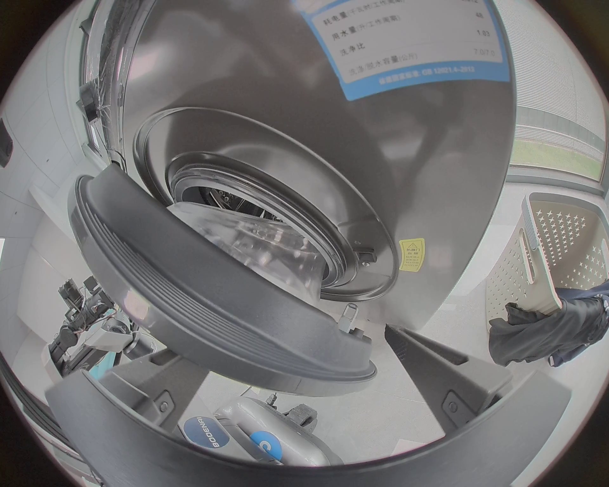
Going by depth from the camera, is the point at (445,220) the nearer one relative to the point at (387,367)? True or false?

true

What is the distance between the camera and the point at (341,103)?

5.0 cm

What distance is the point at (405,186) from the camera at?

7.0 cm

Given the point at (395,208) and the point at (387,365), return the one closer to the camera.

the point at (395,208)

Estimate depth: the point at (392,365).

39.9 cm

